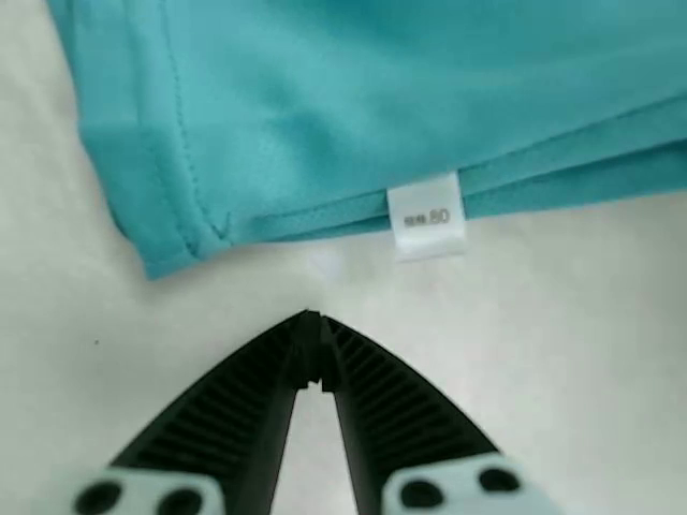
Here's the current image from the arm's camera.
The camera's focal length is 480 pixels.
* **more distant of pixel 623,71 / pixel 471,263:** Pixel 471,263.
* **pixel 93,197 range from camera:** 0.121 metres.
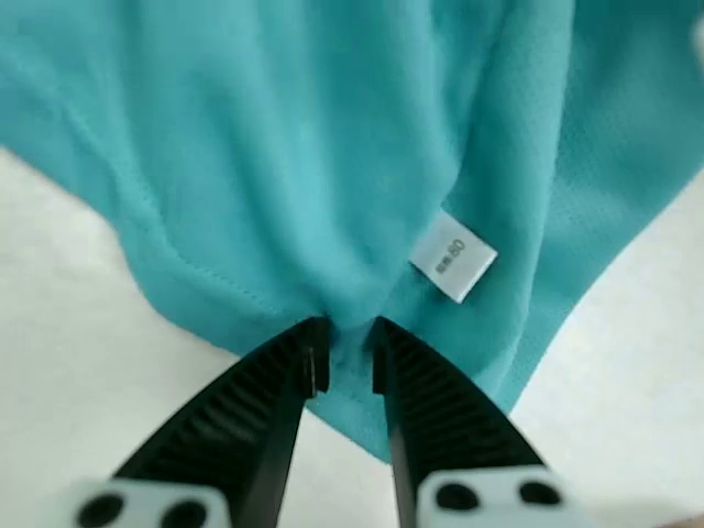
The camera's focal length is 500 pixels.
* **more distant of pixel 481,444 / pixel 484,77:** Pixel 484,77.
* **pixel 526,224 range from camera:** 0.123 metres.
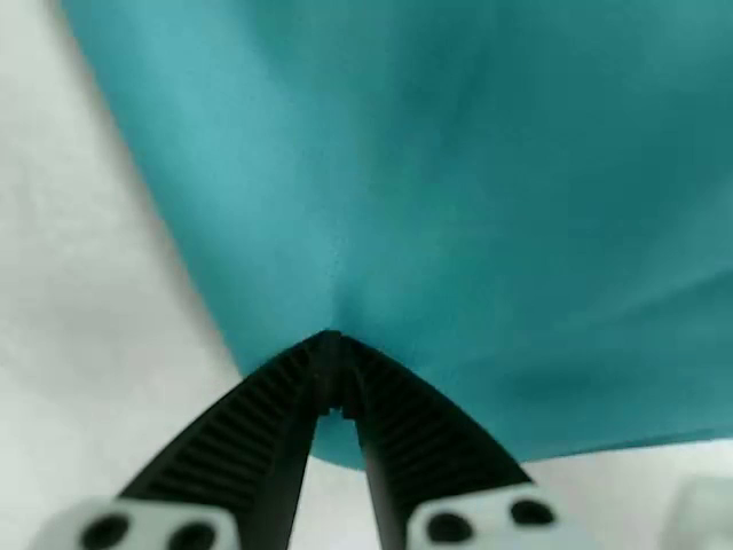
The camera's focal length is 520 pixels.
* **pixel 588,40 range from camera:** 0.114 metres.
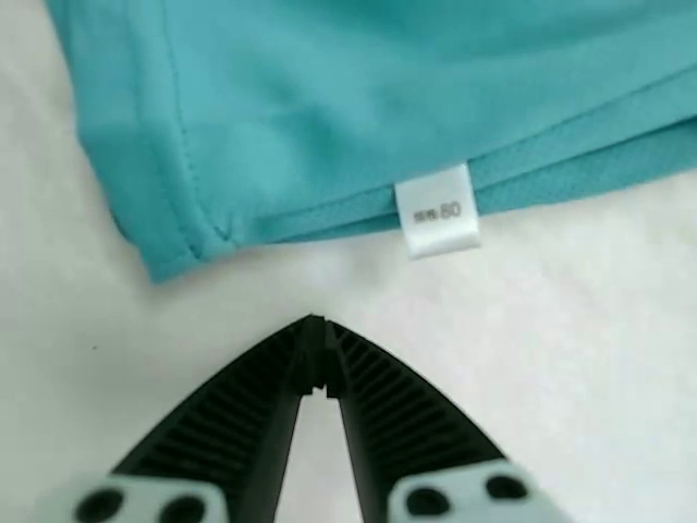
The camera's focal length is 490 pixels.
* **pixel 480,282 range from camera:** 0.118 metres.
